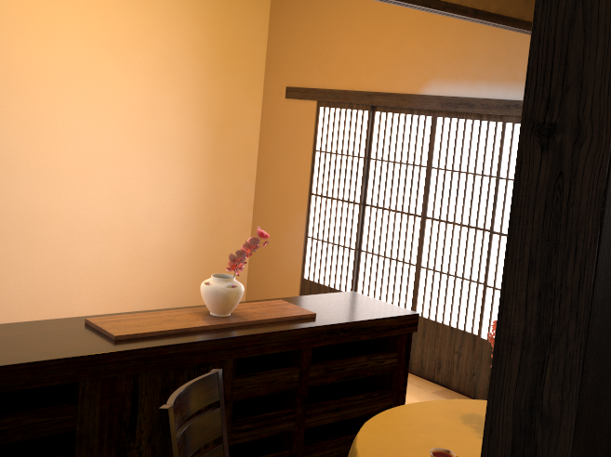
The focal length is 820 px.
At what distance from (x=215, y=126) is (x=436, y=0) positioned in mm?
3801

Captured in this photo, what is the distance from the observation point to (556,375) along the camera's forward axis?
802 mm

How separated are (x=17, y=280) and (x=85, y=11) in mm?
2179

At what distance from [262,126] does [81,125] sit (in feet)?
5.80

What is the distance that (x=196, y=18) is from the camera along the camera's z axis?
7.11m

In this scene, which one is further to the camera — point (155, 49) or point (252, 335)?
point (155, 49)

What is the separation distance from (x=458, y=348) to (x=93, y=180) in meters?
3.22

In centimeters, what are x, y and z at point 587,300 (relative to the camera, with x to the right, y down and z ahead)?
(27, 7, 77)

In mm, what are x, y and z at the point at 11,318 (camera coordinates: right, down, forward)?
(-2308, 703, 6542)

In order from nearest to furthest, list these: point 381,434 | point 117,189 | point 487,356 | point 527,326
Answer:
1. point 527,326
2. point 381,434
3. point 487,356
4. point 117,189

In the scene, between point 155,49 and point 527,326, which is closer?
point 527,326

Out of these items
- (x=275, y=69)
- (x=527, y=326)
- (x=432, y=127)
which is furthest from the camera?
(x=275, y=69)

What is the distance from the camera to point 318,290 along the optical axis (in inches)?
281

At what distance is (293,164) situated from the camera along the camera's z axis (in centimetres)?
736

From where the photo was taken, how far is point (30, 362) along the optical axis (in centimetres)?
282

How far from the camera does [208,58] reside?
7.26 m

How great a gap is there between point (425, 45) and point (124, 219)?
9.51ft

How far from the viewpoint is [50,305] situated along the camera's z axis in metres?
6.73

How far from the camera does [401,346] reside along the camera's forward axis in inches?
158

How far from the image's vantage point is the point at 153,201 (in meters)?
7.16

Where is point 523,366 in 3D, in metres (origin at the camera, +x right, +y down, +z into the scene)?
(0.22, 0.14, 0.83)

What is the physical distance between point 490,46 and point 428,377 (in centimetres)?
247

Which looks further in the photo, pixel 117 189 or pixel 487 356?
pixel 117 189
